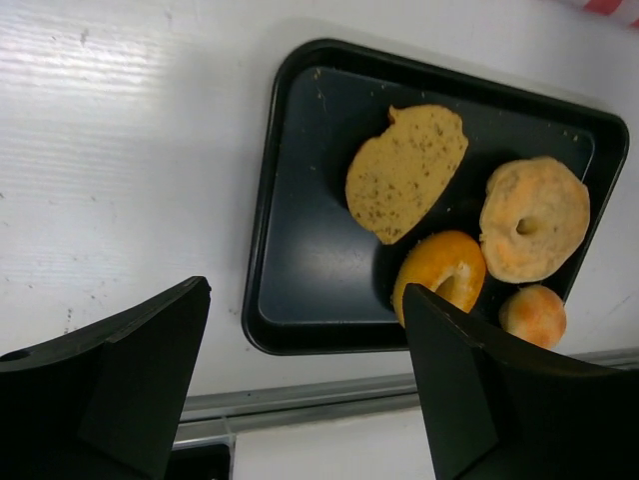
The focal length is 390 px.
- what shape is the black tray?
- rectangle with rounded corners
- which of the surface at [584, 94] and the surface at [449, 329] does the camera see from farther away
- the surface at [584, 94]
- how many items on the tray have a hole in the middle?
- Two of them have a hole.
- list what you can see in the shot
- A black tray holding a speckled slice, two ring-shaped bread items and a small round roll, on a white surface with a bit of something red and white in the corner and dark gripper fingers in front.
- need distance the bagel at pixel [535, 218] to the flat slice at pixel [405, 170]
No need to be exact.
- ~0.13 m
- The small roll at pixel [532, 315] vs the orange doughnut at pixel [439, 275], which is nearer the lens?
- the orange doughnut
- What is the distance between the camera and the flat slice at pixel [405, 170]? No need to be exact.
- ~0.30 m
